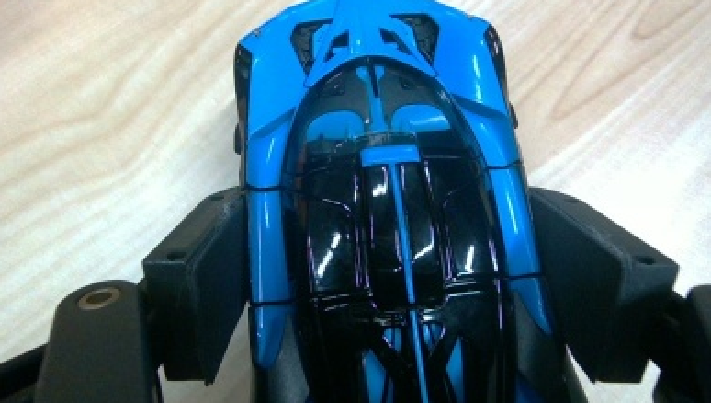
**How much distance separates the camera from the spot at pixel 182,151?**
5.7 inches

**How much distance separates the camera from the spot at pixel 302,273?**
3.0 inches

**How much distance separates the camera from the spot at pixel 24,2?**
6.5 inches

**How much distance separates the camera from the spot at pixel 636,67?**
5.9 inches

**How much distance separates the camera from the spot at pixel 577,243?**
2.9 inches

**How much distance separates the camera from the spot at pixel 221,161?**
5.6 inches

